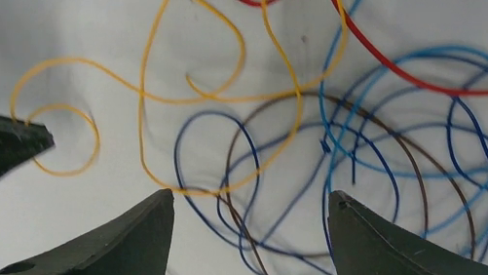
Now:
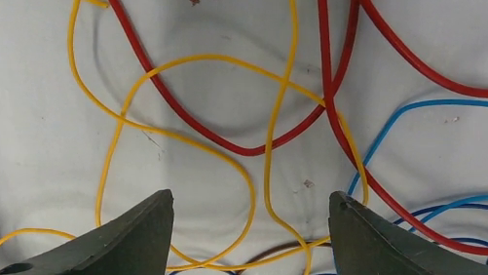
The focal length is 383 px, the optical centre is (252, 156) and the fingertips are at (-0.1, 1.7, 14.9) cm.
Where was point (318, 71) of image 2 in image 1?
out of view
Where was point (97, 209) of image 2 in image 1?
[144, 62]
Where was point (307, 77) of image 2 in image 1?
out of view
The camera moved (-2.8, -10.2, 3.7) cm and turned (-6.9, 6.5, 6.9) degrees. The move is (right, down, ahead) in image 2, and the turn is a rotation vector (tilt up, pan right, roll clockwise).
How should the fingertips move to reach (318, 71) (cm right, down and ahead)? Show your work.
In image 1: out of view, so can't triangulate
Depth ≈ 14.2 cm
Right of the camera = (x − centre x) × depth ÷ focal length = (318 − 252) × 14.2 ÷ 383 = 2.4 cm
Down from the camera = (y − centre y) × depth ÷ focal length = (71 − 156) × 14.2 ÷ 383 = -3.2 cm
Offset = (right, down, depth) − fingertips = (2.4, -3.2, 14.2) − (-0.1, 1.7, 14.9) = (2.5, -4.9, -0.7) cm
Would closing now pinch that exact spot? no
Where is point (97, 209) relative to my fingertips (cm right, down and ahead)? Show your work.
In image 1: (144, 62)
Lens distortion: small
With the camera's turn undone = (144, 62) rotated by (6.9, -6.5, -6.9) degrees = (76, 24)
Parallax in y = 24 − 209 = -185 px
Pixels from centre = 24 − 156 = -132 px
Depth = (focal length × move down − pixels from centre × move ahead) ÷ parallax = (383 × (-10.2) − (-132) × 3.7) ÷ (-185) = (-3906.6 − (-488.4)) ÷ (-185) = -3418.2 ÷ (-185) = 18.5 cm
Right of the camera = (x − centre x) × depth ÷ focal length = (97 − 252) × 18.5 ÷ 383 = -7.5 cm
Down from the camera = (y − centre y) × depth ÷ focal length = (209 − 156) × 18.5 ÷ 383 = 2.6 cm
Offset = (right, down, depth) − fingertips = (-7.5, 2.6, 18.5) − (-0.1, 1.7, 14.9) = (-7.4, 0.9, 3.6) cm
Would closing now pinch that exact spot? no
